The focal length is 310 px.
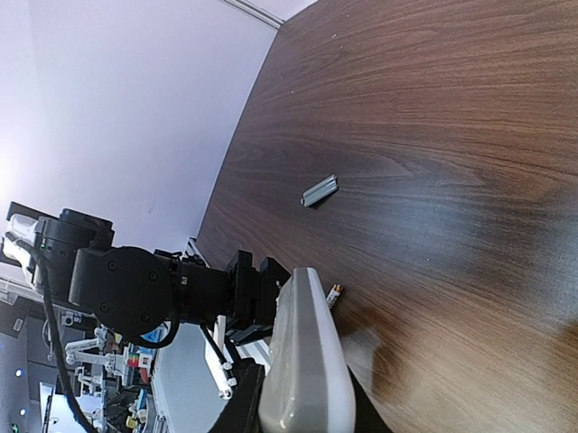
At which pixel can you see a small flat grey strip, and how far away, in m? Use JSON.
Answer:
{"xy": [320, 190], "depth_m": 0.399}

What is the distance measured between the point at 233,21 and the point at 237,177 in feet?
1.688

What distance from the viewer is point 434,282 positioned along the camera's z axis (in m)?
0.237

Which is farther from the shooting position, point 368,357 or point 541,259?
point 368,357

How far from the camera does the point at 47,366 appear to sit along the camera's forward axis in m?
2.976

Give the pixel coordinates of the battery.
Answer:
[334,295]

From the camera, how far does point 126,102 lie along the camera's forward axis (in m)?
0.701

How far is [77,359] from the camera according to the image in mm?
1093

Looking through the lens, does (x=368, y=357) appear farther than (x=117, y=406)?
No

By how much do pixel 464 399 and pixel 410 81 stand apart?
0.329 metres

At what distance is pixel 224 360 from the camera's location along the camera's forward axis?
0.223 m

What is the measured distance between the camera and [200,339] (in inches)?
24.21

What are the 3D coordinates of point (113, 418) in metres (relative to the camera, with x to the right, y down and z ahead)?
(-2.135, 2.414, 2.638)

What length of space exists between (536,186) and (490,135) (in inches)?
2.52

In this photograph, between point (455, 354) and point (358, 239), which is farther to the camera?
point (358, 239)

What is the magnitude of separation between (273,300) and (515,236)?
20.4 centimetres

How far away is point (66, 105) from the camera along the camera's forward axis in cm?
61.8

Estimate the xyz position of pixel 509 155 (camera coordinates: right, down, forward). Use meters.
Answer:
(0.177, -0.048, 0.204)

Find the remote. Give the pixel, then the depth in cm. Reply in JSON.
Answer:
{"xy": [302, 361], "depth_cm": 6.6}

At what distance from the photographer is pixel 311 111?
49.1 cm
